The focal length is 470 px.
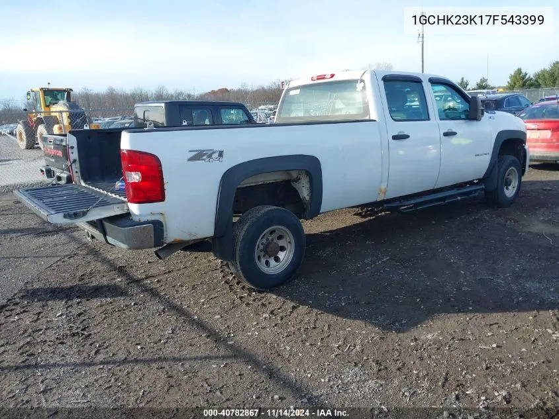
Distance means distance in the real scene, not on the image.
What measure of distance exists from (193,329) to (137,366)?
625mm

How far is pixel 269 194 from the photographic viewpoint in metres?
5.02

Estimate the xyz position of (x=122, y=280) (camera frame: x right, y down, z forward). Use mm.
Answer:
(-1685, 766, 4995)

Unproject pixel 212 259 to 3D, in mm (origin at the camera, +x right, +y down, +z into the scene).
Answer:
(-806, 595, 5589)

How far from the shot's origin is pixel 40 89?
22804mm

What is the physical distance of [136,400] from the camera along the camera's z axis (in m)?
2.96

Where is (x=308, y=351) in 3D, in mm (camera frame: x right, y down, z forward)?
(215, 1059, 3486)

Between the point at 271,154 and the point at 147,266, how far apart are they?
2.17 metres

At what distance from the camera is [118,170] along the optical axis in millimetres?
5604

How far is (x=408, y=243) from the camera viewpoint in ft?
19.3

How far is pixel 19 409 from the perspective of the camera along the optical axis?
9.56 feet

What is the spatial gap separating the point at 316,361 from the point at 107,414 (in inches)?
55.8

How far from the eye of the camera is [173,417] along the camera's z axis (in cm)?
280

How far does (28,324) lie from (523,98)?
60.3 feet

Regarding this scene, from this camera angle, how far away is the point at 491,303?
163 inches

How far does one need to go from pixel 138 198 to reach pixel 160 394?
4.94 feet

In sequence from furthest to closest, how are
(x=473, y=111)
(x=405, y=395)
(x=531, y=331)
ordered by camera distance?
(x=473, y=111) > (x=531, y=331) > (x=405, y=395)

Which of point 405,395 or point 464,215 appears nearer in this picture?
point 405,395

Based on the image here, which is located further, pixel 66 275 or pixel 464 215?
pixel 464 215

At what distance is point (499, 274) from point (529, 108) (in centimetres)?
824

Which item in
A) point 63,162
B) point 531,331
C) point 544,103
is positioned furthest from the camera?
point 544,103

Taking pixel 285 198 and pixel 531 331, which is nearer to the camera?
pixel 531 331

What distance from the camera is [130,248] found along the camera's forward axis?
380 centimetres
